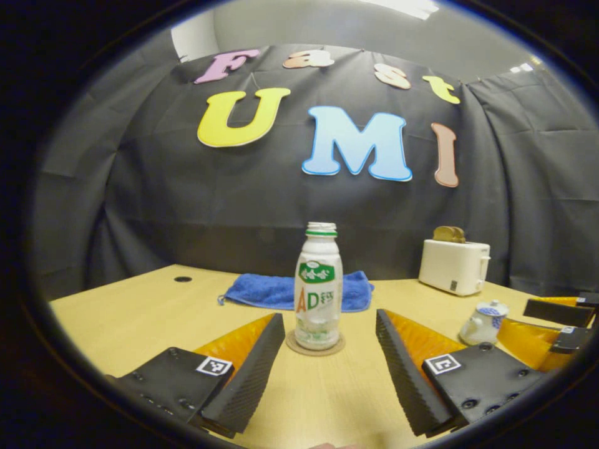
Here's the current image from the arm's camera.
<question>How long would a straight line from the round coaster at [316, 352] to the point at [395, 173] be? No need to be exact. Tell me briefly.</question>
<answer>Best guess: 642 millimetres.</answer>
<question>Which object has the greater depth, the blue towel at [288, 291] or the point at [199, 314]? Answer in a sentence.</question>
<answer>The blue towel at [288, 291] is deeper.</answer>
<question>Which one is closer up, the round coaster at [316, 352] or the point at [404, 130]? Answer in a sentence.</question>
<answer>The round coaster at [316, 352] is the nearer one.</answer>
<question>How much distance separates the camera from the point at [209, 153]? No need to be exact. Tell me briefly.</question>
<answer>Looks like 640 millimetres.</answer>
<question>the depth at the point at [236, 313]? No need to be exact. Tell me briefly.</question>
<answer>Approximately 361 millimetres.</answer>
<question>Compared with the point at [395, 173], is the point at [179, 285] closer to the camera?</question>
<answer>Yes.</answer>
